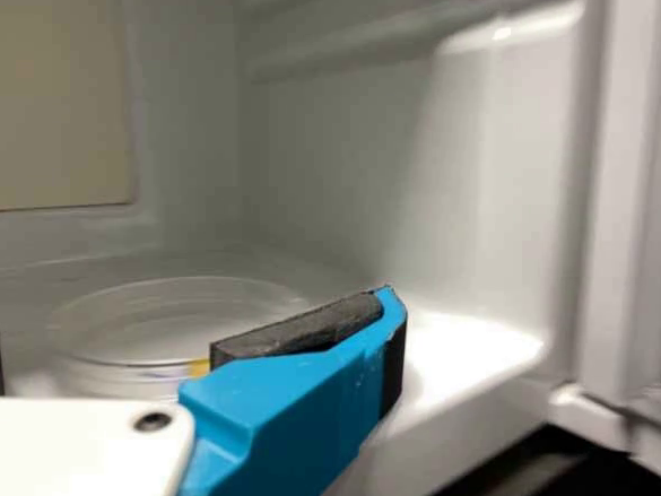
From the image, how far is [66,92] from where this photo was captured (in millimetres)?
311

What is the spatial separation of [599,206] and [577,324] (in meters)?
0.05

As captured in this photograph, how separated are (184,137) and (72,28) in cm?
9.3

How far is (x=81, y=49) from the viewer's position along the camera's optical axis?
12.25 inches

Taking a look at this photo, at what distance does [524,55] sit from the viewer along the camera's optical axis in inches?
7.48

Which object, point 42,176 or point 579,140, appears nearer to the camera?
point 579,140

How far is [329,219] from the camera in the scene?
1.012ft

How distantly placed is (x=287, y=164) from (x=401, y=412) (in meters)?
0.21

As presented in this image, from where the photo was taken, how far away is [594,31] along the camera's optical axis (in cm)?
17.5

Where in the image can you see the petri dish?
(148, 306)

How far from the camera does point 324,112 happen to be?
294 millimetres

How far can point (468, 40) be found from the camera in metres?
0.21

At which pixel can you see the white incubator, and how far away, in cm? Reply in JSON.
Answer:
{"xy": [449, 196], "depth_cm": 22.8}

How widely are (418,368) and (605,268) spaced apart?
0.08 m

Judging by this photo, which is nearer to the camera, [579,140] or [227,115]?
[579,140]

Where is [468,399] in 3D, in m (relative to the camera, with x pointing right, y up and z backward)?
(0.048, -0.053, -0.181)

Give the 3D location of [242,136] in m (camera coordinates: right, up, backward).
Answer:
(-0.065, 0.083, -0.374)

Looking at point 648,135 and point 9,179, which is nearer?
point 648,135

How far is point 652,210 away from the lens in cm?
17.2
